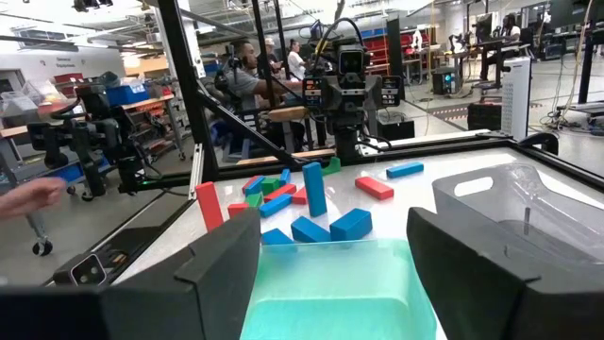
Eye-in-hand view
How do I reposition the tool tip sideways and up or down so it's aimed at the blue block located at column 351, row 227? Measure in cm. right by 5.9, then down by 16.8
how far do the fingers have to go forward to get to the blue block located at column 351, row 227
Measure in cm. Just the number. 27.7
